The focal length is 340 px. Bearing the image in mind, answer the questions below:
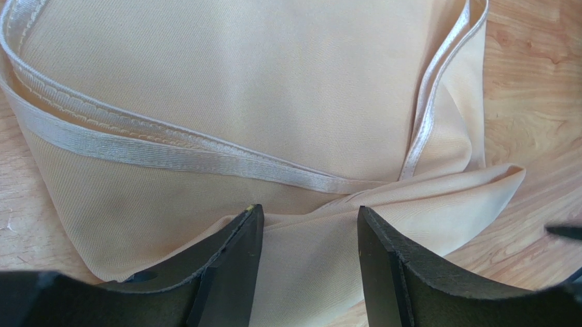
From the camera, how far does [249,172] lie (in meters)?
0.154

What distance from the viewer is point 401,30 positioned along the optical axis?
20.5cm

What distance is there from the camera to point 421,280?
70 mm

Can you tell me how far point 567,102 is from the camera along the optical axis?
35.0cm

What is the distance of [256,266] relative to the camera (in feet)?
0.449

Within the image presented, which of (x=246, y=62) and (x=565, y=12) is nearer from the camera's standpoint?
(x=246, y=62)

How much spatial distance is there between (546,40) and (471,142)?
176 mm

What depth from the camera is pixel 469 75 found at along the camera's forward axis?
232mm

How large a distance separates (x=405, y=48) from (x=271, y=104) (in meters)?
0.103

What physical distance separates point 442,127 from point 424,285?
17.7cm

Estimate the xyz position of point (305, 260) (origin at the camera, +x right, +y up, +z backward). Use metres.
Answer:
(0.007, -0.046, -0.158)

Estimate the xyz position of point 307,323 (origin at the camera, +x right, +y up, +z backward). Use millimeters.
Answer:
(8, -78, -160)

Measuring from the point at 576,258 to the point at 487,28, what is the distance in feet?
1.073

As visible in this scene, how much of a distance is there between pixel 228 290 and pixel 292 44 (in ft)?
0.390

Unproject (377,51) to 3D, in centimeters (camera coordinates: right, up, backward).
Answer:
(5.1, 6.5, -19.5)

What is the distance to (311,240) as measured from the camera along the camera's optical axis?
16.0 cm

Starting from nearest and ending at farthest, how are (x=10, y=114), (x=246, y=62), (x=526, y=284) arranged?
(x=10, y=114) → (x=246, y=62) → (x=526, y=284)

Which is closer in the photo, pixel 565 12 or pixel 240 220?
pixel 240 220

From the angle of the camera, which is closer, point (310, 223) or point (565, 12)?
point (310, 223)

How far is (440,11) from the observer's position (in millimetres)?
222

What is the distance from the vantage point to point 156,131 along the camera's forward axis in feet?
0.437

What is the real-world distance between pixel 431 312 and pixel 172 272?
5.6cm

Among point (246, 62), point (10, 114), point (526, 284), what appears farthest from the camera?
point (526, 284)
